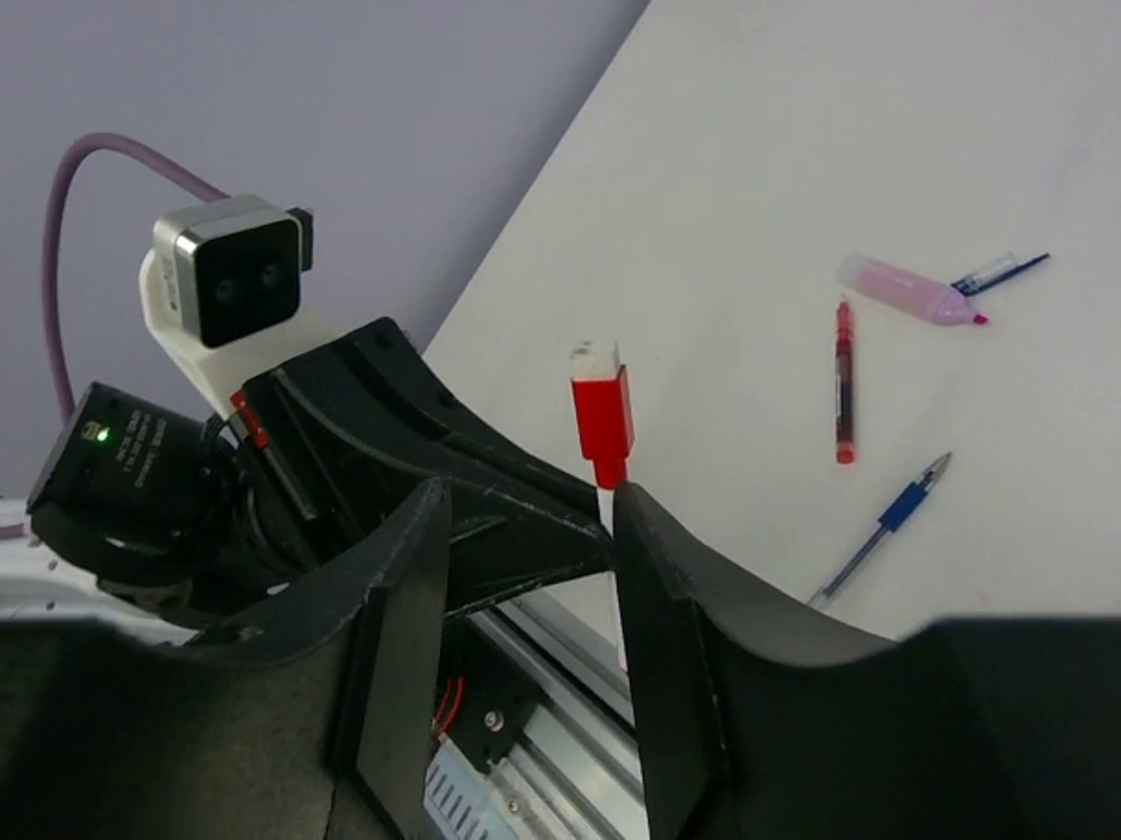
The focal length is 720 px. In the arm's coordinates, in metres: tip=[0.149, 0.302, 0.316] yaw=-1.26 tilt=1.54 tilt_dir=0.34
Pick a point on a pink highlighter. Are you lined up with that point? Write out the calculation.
Pink highlighter: pixel (930, 301)
Going straight down, the gripper lands at: (947, 750)
Error right in the image ≈ 0.074 m (as if seen from straight overhead; perspective puts the point's pixel left of the landing spot)
Error up in the image ≈ 0.239 m
Image right, in the arm's axes = (cos(yaw), sin(yaw)) = (cos(-1.26), sin(-1.26)) = (0.306, -0.952)
Image up, in the arm's axes = (-sin(yaw), cos(yaw)) = (0.952, 0.306)
Move = error right × image right + error up × image up = 0.074 × (0.306, -0.952) + 0.239 × (0.952, 0.306) = (0.250, 0.003) m
New position = tip + move = (0.149, 0.302) + (0.250, 0.003) = (0.399, 0.305) m
Length of the move = √(0.250² + 0.003²) = 0.250 m
Lined up (within 0.02 m)? 0.250 ≥ 0.02, so no
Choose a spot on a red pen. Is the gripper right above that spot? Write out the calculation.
Red pen: pixel (845, 328)
Going straight down, the gripper lands at: (947, 750)
Error right in the image ≈ 0.022 m (as if seen from straight overhead; perspective puts the point's pixel left of the landing spot)
Error up in the image ≈ 0.249 m
Image right, in the arm's axes = (cos(yaw), sin(yaw)) = (cos(-1.26), sin(-1.26)) = (0.306, -0.952)
Image up, in the arm's axes = (-sin(yaw), cos(yaw)) = (0.952, 0.306)
Move = error right × image right + error up × image up = 0.022 × (0.306, -0.952) + 0.249 × (0.952, 0.306) = (0.244, 0.055) m
New position = tip + move = (0.149, 0.302) + (0.244, 0.055) = (0.393, 0.357) m
Length of the move = √(0.244² + 0.055²) = 0.250 m
Lined up (within 0.02 m)? 0.250 ≥ 0.02, so no
